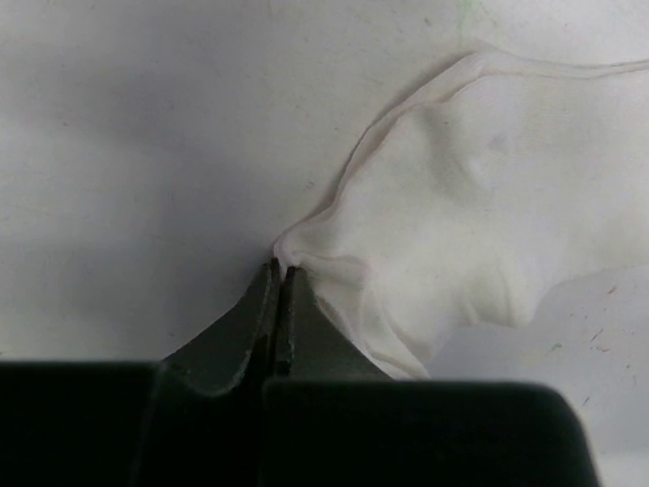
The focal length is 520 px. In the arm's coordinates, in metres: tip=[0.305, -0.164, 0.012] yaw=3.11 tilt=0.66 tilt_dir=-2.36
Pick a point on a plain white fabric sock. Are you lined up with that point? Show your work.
Plain white fabric sock: pixel (519, 177)
Spot straight below the gripper: (277, 269)
Error right in the image ≈ 0.091 m
Error up in the image ≈ 0.017 m
Image right, in the arm's axes = (cos(yaw), sin(yaw)) = (cos(3.11), sin(3.11)) = (-1.000, 0.032)
Image up, in the arm's axes = (-sin(yaw), cos(yaw)) = (-0.032, -1.000)
Move = error right * image right + error up * image up = 0.091 * (-1.000, 0.032) + 0.017 * (-0.032, -1.000) = (-0.092, -0.014) m
New position = tip + move = (0.305, -0.164) + (-0.092, -0.014) = (0.213, -0.178) m
Distance to move = sqrt((-0.092)^2 + (-0.014)^2) = 0.093 m
Lined up (within 0.02 m)? 0.093 >= 0.02, so no
